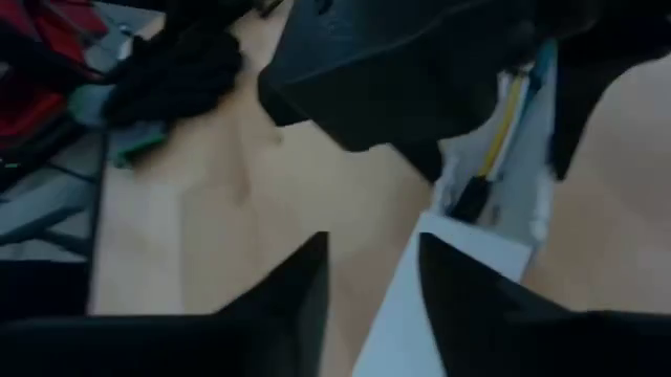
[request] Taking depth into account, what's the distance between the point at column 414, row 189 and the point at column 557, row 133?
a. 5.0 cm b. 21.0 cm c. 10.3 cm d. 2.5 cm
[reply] c
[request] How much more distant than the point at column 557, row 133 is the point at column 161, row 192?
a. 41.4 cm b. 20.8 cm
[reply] b
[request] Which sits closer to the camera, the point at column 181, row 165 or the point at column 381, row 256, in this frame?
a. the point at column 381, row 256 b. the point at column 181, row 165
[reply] a
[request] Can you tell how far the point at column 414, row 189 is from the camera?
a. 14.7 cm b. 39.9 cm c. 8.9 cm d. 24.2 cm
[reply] d
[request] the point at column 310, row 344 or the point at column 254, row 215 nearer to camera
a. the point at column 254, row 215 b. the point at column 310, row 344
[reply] b
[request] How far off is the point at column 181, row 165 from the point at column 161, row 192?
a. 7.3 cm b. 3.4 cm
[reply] b
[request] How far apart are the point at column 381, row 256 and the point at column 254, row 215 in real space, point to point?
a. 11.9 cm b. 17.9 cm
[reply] a
